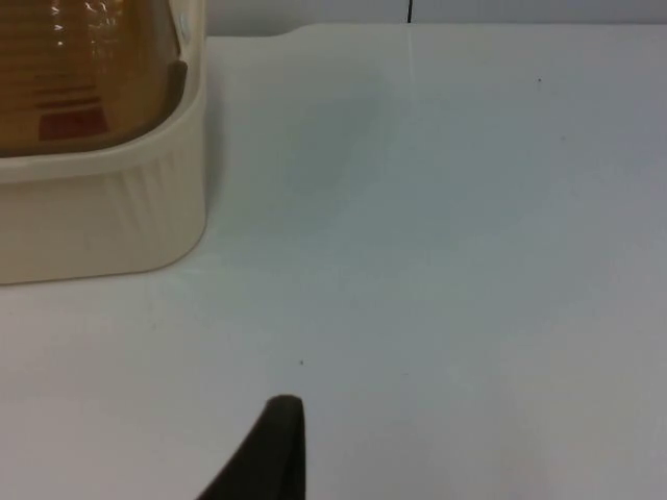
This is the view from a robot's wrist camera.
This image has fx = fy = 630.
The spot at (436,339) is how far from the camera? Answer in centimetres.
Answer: 44.8 centimetres
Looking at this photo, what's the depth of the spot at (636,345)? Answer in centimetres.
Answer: 44.7 centimetres
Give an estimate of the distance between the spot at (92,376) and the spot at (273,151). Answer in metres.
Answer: 0.259 metres
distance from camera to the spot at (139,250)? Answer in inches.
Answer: 18.3 inches
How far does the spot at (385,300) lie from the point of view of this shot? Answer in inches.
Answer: 18.5 inches
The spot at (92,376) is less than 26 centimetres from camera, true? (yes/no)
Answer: No
